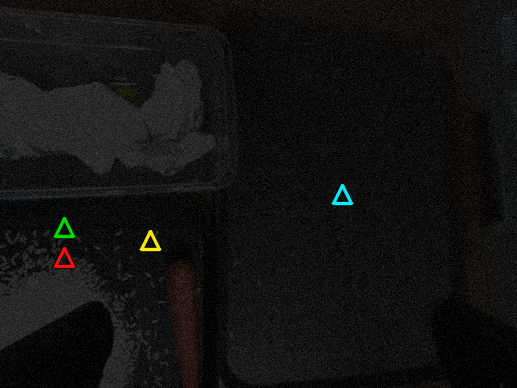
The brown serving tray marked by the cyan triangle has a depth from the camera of 400mm.
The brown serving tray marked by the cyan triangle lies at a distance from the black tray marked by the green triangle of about 287mm.
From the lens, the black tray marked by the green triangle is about 327mm away.
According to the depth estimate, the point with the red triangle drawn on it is 324mm from the camera.
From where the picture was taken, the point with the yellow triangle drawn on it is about 344mm away.
